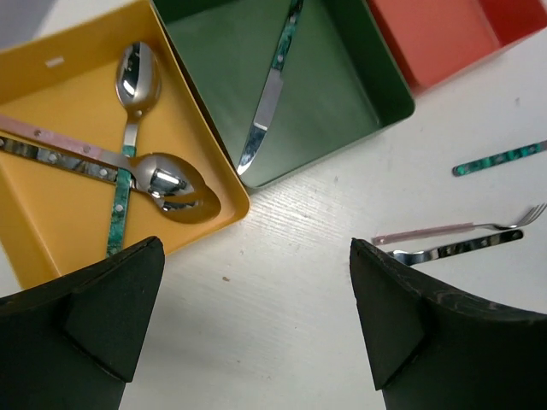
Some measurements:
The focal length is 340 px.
how far till the fingertips are even with the dark green tray at [333, 86]
[meters]
=> 0.249 m
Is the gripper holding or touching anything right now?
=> No, the jaws are open with nothing between them.
What is the projected distance from the fingertips to the yellow-orange tray at [51, 222] along the approach direction? [meters]
=> 0.097 m
Left/right offset of the yellow-orange tray at [51, 222] with respect to the end effector? [meters]
=> 0.190 m to the left
Still short of the red-orange tray at [436, 34] after the jaws advance 0.61 m straight ahead? Return a boolean.
=> false
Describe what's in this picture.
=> A wrist-camera view of a white tabletop with yellow, green and red trays, where spoons lie in the yellow tray, a knife lies in the green one, and more cutlery sits loose on the table at the right.
